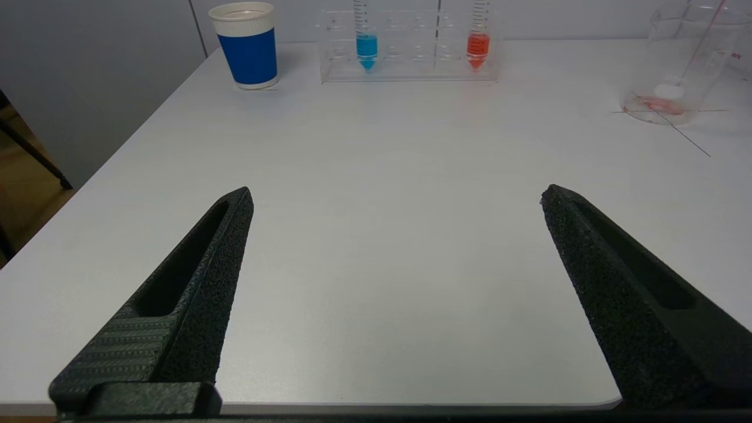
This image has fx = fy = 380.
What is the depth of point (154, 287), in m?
0.080
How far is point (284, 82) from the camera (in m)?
0.530
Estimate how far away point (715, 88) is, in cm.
48.6
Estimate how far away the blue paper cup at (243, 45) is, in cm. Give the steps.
True size ≈ 6.6 cm
Opposite edges: (222, 47), (275, 43)
Size in pixels = √((275 - 222)² + (47 - 43)²) = 53 px
Distance = focal length · true size / size in pixels = 380 · 6.6 / 53 = 47.3 cm
